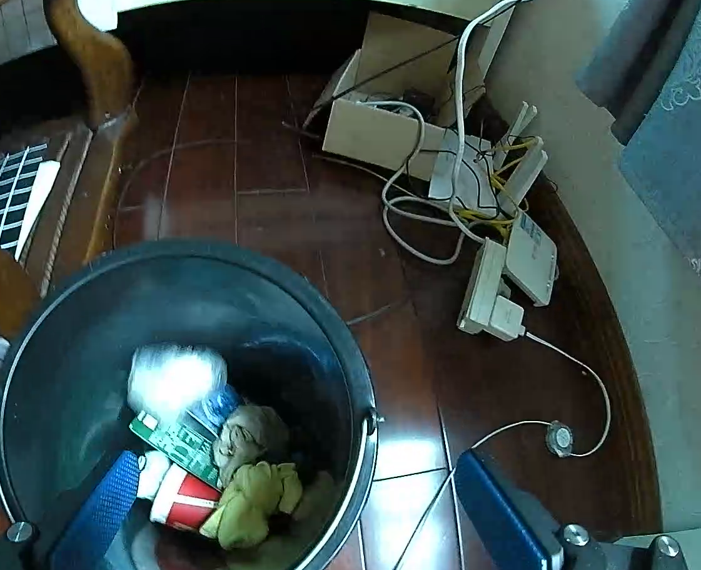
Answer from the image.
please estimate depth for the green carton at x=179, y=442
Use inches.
Roughly 13 in
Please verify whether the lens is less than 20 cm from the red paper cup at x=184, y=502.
Nope
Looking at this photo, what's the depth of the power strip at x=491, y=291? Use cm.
Roughly 50 cm
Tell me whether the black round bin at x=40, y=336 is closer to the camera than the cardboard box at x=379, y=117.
Yep
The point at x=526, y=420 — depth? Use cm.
Roughly 47 cm
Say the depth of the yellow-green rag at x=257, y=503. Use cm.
Roughly 28 cm
